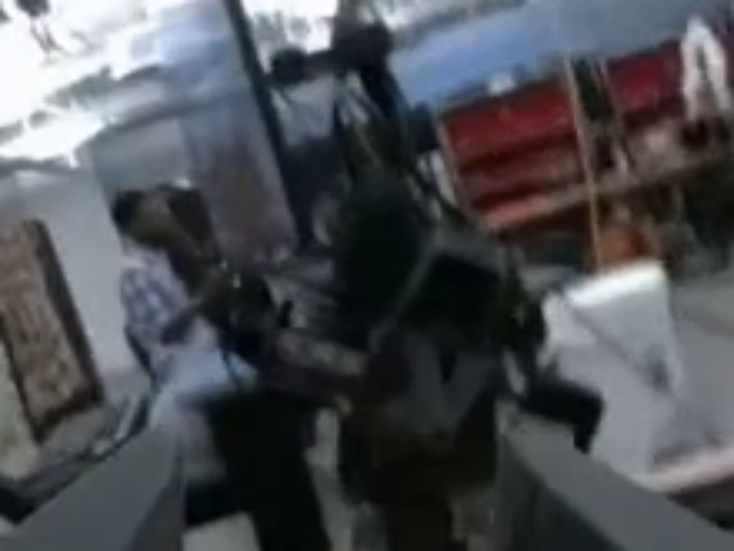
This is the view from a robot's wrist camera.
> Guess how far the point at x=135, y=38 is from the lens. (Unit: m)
4.83
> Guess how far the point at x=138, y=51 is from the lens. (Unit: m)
4.84
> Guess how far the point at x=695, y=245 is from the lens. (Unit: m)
5.17
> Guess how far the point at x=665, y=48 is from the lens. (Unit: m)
5.11
